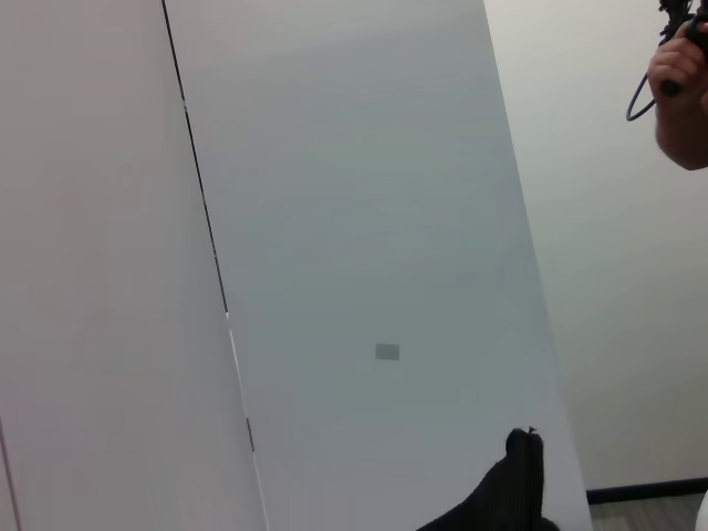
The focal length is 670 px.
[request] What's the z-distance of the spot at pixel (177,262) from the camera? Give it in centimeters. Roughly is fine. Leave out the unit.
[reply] 82
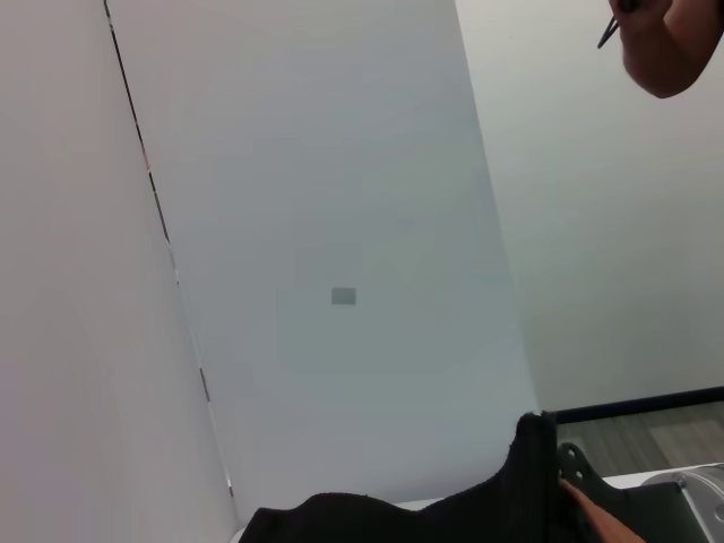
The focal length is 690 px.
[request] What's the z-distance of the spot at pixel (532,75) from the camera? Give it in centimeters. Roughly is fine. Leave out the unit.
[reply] 233
